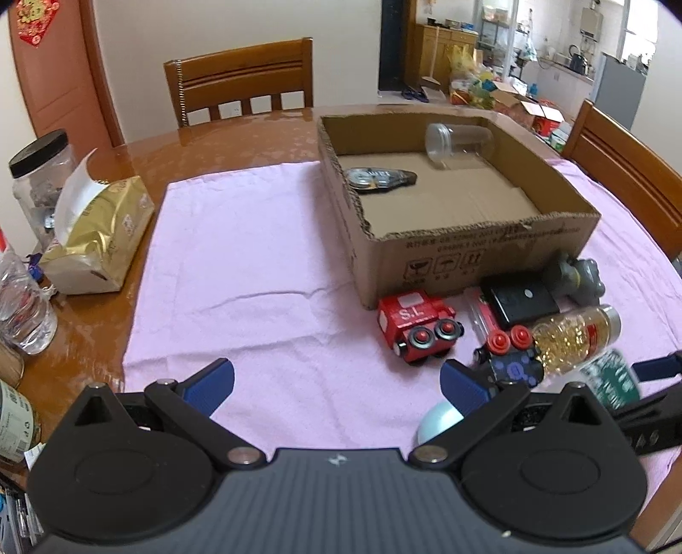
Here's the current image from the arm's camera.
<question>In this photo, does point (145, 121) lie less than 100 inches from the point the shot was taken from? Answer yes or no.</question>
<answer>yes</answer>
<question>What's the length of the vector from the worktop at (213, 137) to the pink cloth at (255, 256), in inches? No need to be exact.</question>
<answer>roughly 13 inches</answer>
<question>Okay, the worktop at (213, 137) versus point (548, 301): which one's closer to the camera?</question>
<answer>point (548, 301)</answer>
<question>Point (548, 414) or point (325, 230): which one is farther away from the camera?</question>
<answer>point (325, 230)</answer>
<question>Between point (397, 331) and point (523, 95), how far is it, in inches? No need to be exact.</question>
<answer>roughly 151 inches</answer>
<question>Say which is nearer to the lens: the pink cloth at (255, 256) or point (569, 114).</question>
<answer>the pink cloth at (255, 256)</answer>
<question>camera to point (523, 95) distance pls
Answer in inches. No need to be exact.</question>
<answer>roughly 103 inches</answer>
